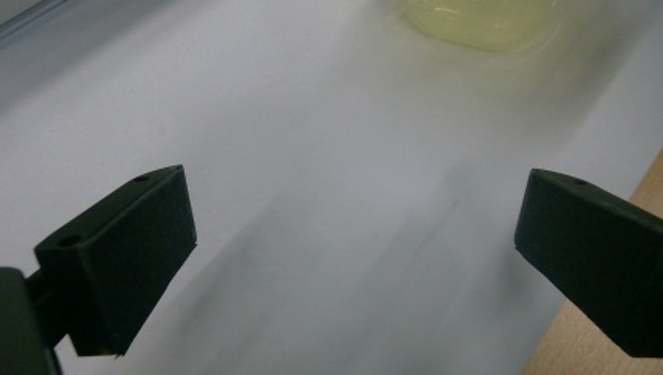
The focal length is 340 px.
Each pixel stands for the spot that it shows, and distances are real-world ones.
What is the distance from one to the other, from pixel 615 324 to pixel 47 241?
107mm

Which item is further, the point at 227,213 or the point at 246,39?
the point at 246,39

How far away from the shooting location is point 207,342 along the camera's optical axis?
10.3cm

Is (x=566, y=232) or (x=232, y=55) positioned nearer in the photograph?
(x=566, y=232)

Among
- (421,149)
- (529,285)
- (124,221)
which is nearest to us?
(124,221)

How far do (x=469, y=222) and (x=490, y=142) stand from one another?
0.035 metres

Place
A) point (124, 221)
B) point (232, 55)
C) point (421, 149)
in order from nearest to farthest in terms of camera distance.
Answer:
point (124, 221) < point (421, 149) < point (232, 55)

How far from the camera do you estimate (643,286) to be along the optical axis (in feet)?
0.203

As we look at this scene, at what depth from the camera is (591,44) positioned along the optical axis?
5.84 inches

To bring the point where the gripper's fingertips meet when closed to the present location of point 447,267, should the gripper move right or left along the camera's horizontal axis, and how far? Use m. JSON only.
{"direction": "right", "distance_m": 0.028}

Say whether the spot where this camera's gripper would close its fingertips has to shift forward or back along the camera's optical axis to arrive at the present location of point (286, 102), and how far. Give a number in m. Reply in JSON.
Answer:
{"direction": "forward", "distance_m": 0.028}

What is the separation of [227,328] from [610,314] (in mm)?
98

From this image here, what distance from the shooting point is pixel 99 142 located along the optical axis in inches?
5.29

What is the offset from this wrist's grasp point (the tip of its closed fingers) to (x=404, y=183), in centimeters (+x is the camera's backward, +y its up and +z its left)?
(-1.2, 0.8, -1.7)

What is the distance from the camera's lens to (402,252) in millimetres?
114

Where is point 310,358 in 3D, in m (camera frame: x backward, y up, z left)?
(-0.101, -0.052, 0.006)

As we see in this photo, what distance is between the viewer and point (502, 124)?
13.4 cm

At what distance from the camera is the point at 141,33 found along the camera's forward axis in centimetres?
15.8

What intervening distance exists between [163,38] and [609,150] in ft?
0.638

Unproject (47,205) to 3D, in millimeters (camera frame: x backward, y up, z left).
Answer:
(-124, -7, 104)

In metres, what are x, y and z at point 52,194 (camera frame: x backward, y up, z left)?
(-0.125, -0.003, 0.104)

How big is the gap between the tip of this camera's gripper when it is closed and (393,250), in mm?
18

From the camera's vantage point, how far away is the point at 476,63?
0.147 m

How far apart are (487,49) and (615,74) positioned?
0.174ft

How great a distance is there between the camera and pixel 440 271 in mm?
111

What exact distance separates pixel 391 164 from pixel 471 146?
32mm

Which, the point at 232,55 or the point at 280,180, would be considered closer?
the point at 280,180
